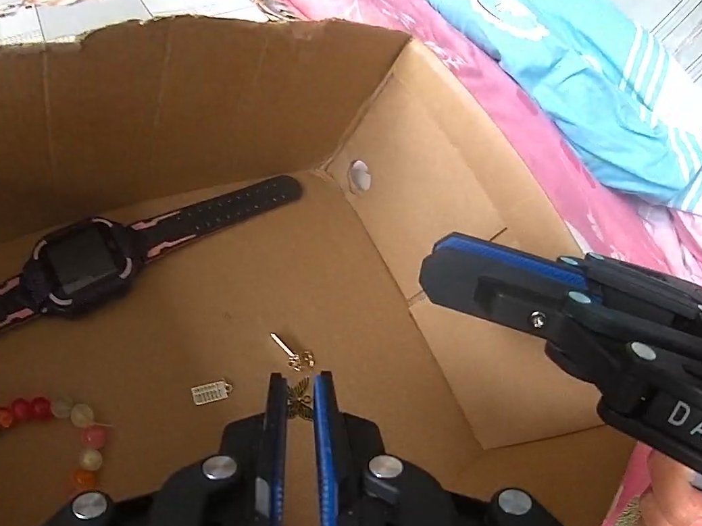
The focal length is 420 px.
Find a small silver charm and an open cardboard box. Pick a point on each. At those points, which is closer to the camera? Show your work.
Small silver charm: pixel (210, 395), depth ≈ 17.8 cm
Open cardboard box: pixel (158, 104), depth ≈ 15.0 cm
Depths: 15.0 < 17.8
Closer: open cardboard box
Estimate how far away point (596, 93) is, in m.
0.414
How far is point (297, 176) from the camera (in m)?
0.255
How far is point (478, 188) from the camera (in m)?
0.179
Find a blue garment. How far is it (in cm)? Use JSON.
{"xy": [563, 57], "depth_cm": 40.9}
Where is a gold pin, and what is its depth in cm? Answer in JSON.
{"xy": [290, 352], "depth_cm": 20.2}
